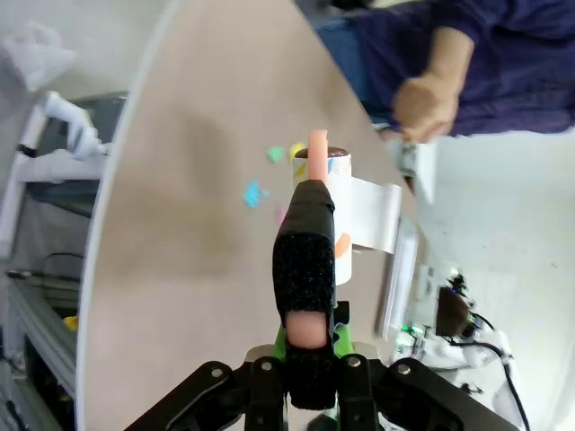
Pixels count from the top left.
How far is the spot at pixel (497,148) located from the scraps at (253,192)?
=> Approx. 3.664 metres.
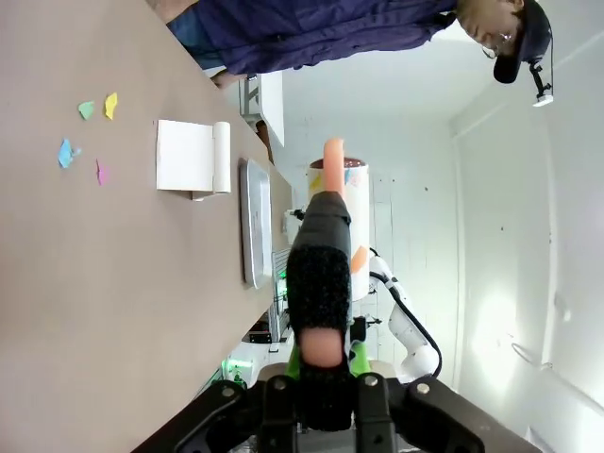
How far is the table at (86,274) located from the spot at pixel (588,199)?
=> Approx. 2.690 metres.
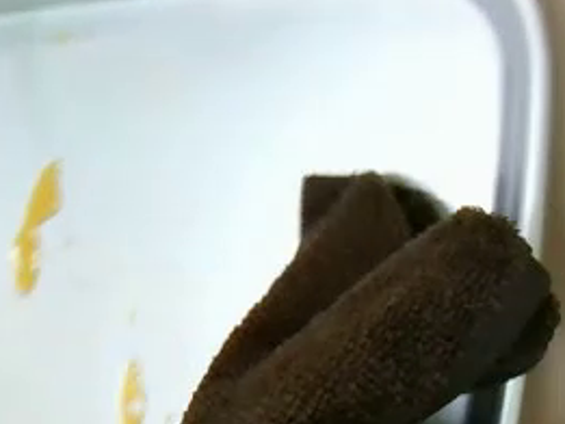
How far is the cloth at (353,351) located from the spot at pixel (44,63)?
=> Approx. 0.225 metres.
